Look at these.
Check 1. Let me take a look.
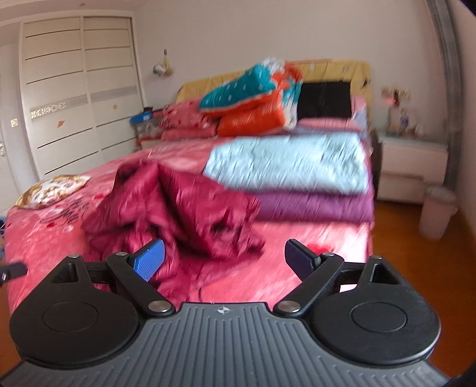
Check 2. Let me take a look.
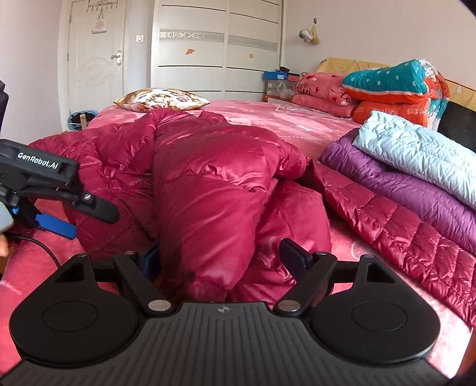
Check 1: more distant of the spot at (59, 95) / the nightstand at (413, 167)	The spot at (59, 95).
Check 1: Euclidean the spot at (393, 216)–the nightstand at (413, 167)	1.3 feet.
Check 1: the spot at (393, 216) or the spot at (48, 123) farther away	The spot at (48, 123).
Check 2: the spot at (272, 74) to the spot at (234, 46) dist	1.9 feet.
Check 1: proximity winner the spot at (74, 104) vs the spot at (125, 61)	The spot at (74, 104).
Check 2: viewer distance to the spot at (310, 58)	6.9 feet.
